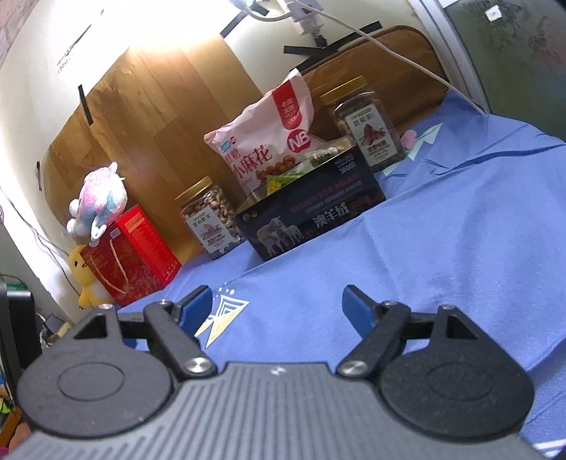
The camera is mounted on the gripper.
does the camera sit more than 93 cm from the plush toy located at <97, 202>
Answer yes or no.
=> no
Please tell me the depth of the pink snack bag located at <264, 149> as seen from the camera.
=> 47.6 cm
How far back from the lens is the dark open box located at <311, 209>?
=> 35.4 cm
Tell me how far into the scene the yellow plush located at <87, 276> sits, measured from the camera.
=> 60.1 cm
Does the camera see the red gift bag located at <130, 258> at a greater distance than pixel <277, 123>? Answer yes or no.
=> yes
